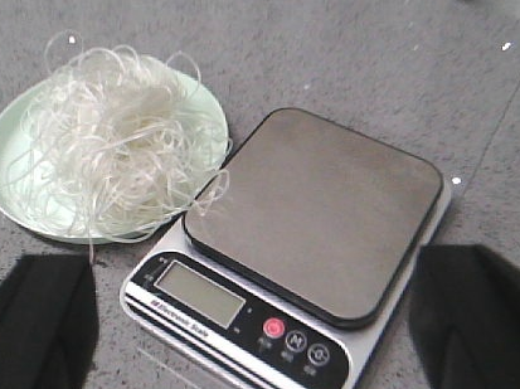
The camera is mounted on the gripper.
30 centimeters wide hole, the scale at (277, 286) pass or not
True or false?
true
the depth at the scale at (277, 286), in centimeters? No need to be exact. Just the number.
37
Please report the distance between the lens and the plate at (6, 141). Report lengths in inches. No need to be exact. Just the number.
19
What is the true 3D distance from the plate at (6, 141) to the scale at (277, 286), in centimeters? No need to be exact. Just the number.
25
